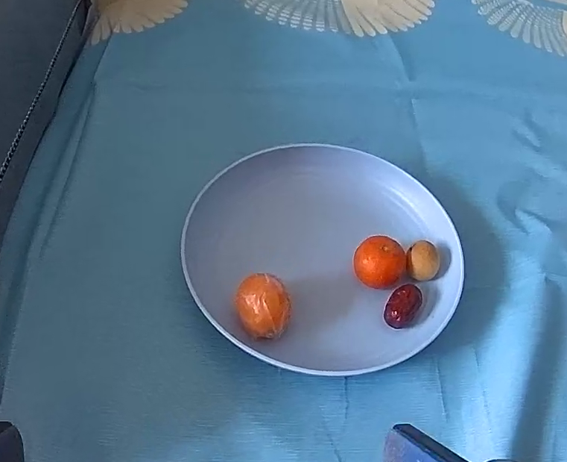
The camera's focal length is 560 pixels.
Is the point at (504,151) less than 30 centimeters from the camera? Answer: No
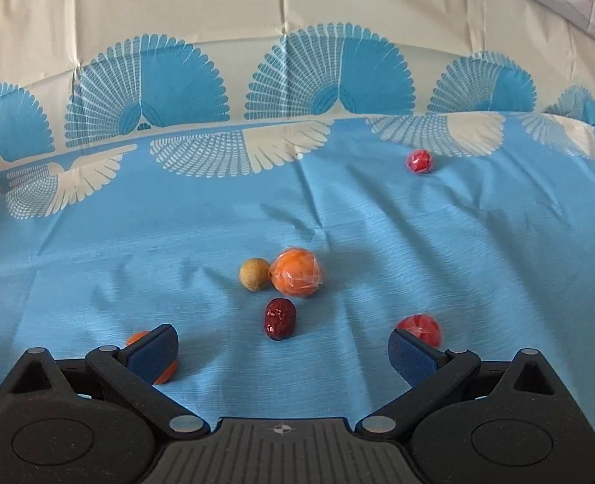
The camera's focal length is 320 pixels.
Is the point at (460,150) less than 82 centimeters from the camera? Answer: Yes
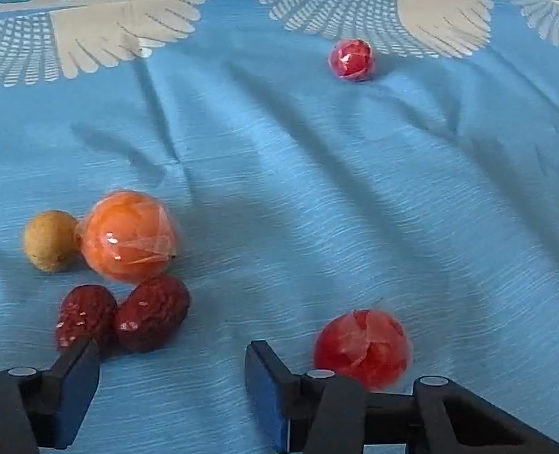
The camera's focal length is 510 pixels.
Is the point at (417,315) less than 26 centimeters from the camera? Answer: Yes
